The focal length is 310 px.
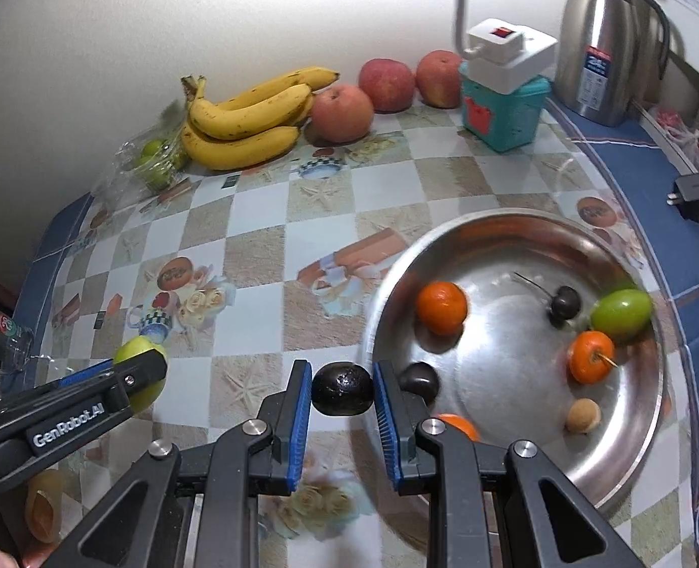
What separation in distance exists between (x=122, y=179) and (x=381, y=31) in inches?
17.01

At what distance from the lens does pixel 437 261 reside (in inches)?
8.75

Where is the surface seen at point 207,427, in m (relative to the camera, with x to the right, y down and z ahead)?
(-0.115, 0.116, 0.213)

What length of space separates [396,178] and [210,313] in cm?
22.1

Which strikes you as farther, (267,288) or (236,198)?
(236,198)

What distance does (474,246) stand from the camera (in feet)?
0.740

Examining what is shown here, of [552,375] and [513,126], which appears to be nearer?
[552,375]

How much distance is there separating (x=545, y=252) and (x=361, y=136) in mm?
237

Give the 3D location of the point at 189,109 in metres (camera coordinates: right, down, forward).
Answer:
(-0.212, -0.238, 0.326)

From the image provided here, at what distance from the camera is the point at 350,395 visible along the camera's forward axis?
0.114 metres

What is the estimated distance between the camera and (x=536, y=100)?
0.231 meters

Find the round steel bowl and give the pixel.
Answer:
[642,397]

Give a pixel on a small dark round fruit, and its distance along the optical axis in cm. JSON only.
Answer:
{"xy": [341, 388], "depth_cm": 11.5}

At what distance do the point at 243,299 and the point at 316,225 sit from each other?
0.095 metres

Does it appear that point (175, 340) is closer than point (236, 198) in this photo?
Yes

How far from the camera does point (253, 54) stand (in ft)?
1.122

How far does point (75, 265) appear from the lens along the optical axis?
1.165 ft

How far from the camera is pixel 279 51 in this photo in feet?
1.127

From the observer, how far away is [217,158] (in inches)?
13.46
